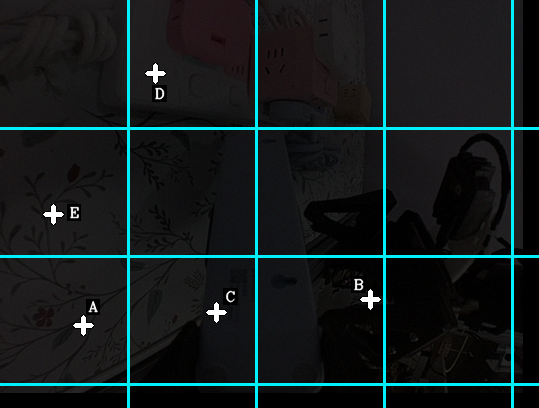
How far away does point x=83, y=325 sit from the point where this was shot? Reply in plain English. It's about 15.4 cm away.
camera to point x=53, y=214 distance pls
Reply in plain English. 13.6 cm from the camera.
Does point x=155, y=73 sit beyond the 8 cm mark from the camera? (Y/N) Y
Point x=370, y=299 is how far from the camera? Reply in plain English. That's 79.1 cm.
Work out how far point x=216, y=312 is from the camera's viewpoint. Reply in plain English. It's 9.1 cm away.
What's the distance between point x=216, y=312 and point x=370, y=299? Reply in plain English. About 84.3 cm.
